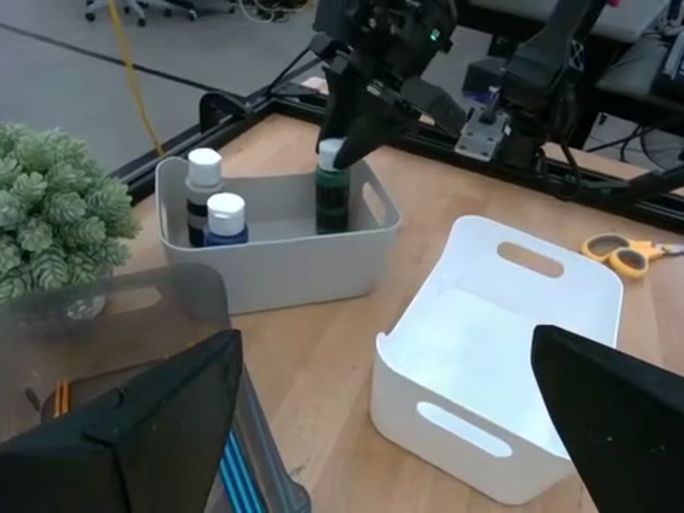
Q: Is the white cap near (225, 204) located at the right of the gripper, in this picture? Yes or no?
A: No.
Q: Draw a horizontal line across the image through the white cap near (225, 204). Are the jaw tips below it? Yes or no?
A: Yes.
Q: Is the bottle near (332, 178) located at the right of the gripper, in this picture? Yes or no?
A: No.
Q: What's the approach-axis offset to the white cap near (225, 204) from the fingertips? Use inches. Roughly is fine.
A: 9 in.
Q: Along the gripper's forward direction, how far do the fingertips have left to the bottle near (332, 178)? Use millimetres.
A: 335 mm.
